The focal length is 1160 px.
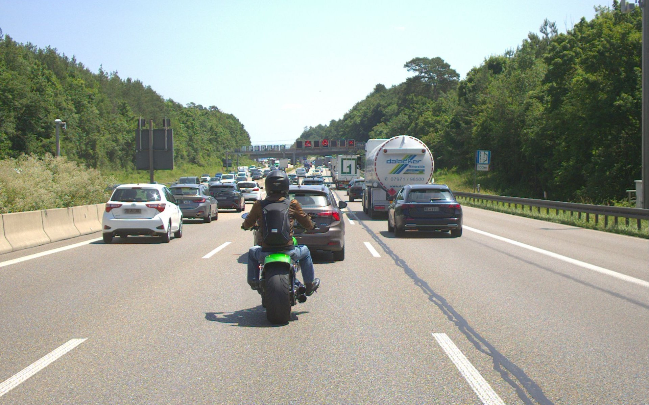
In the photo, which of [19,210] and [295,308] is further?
[19,210]

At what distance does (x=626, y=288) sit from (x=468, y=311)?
13.3 ft

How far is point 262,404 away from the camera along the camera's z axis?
7.99 m

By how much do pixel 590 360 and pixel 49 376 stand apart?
180 inches

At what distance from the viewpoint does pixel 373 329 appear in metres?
12.0

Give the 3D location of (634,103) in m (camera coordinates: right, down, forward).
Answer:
(17.14, -5.21, 63.57)

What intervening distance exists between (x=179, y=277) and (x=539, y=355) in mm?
9135

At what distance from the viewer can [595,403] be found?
8.07 m

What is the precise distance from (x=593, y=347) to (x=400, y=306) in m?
3.81

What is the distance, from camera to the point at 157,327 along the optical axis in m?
12.1

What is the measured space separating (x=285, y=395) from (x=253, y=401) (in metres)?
0.28

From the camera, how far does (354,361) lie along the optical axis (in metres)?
9.89

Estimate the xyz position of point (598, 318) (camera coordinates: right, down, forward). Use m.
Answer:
(3.11, 1.35, 13.09)

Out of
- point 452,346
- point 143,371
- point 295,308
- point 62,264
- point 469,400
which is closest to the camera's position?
point 469,400

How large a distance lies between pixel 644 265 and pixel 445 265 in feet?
12.2

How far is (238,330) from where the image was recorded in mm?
11929

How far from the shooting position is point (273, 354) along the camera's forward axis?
1025 cm

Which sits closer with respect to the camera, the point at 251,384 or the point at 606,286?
the point at 251,384

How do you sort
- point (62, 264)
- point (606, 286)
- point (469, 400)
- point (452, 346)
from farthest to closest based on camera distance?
point (62, 264) > point (606, 286) > point (452, 346) > point (469, 400)

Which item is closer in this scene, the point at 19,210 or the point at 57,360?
the point at 57,360

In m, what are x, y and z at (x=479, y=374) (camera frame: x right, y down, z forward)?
(1.24, 1.39, 9.20)

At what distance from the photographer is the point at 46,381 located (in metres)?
8.96

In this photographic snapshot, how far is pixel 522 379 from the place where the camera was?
895 cm
